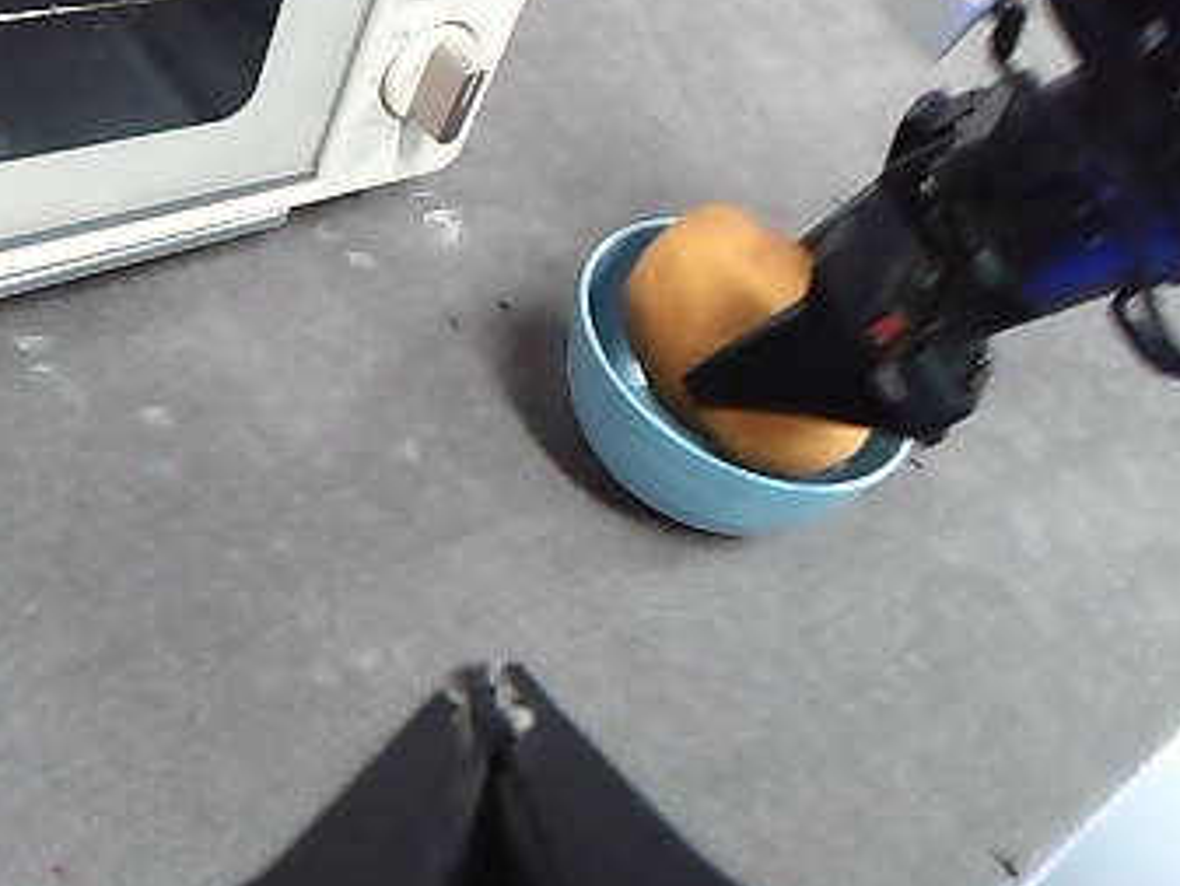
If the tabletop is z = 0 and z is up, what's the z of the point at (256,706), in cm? 0.0 cm
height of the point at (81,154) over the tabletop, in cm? 6.2 cm
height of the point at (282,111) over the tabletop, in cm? 6.4 cm
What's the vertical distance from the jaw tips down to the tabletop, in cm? 27.1 cm
